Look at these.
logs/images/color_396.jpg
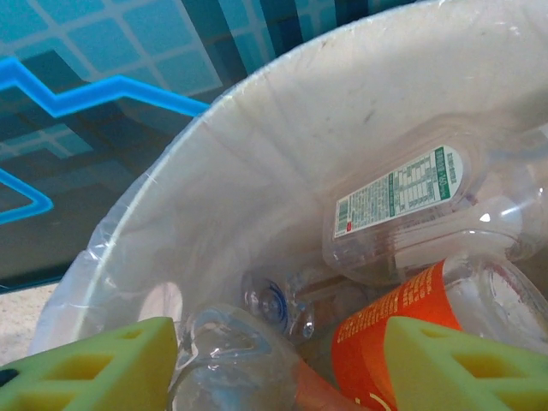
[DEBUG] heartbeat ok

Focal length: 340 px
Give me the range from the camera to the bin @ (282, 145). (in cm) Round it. Approx. 16 centimetres
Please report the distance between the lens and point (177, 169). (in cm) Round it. Approx. 13 centimetres
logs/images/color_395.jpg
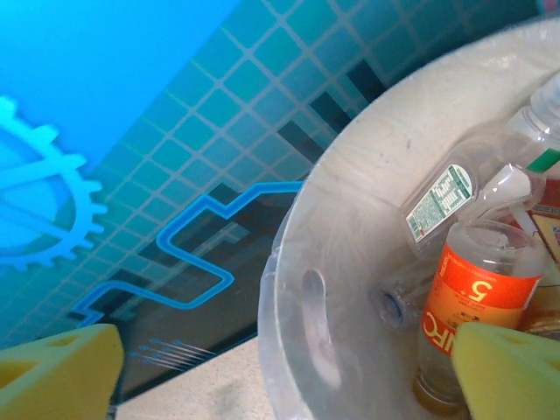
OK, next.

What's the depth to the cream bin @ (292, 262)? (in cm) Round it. Approx. 25 centimetres
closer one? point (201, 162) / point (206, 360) Point (201, 162)
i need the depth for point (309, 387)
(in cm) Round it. Approx. 19 centimetres
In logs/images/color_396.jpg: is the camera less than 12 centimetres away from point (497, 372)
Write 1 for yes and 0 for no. 1
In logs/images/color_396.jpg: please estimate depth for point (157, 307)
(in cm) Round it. Approx. 13 centimetres
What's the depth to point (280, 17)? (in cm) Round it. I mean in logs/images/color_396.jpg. Approx. 20 centimetres
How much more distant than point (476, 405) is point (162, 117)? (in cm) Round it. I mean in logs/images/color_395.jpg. Approx. 24 centimetres
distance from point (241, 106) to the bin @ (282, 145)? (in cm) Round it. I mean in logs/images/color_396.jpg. Approx. 3 centimetres
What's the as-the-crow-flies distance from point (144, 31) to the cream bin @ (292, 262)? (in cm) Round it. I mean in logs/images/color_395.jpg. Approx. 21 centimetres
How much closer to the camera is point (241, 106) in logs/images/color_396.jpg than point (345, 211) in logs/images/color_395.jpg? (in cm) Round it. 15 centimetres
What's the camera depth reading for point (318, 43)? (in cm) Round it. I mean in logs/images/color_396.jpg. Approx. 14 centimetres
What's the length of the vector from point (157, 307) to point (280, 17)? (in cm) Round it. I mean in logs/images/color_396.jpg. Approx. 18 centimetres
